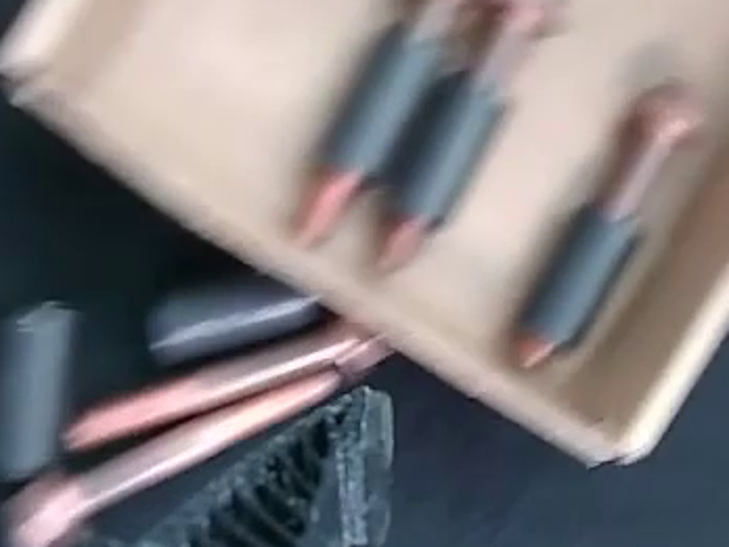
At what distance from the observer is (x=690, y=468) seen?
25.0 centimetres

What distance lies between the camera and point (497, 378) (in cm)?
21.1

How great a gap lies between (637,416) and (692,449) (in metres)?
0.053

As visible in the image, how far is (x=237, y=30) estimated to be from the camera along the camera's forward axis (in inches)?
8.93

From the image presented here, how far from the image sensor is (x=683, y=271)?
0.742 feet

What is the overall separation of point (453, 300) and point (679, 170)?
0.222 ft

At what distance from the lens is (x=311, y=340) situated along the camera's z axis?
22.8 centimetres

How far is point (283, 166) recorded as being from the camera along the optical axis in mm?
230

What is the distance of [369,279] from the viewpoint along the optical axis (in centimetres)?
23.2

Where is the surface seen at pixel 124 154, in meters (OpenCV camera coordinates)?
(-0.050, -0.025, 0.201)

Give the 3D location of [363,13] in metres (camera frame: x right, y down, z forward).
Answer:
(0.000, -0.063, 0.230)

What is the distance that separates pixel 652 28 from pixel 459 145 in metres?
0.060

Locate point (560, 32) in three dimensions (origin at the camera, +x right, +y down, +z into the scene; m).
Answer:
(0.049, -0.060, 0.235)

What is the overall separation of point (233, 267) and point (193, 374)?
0.090ft

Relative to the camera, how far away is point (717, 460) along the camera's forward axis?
0.251m

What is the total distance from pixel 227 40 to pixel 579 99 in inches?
3.44

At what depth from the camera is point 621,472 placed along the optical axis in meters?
0.249

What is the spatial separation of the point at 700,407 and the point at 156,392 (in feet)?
0.461
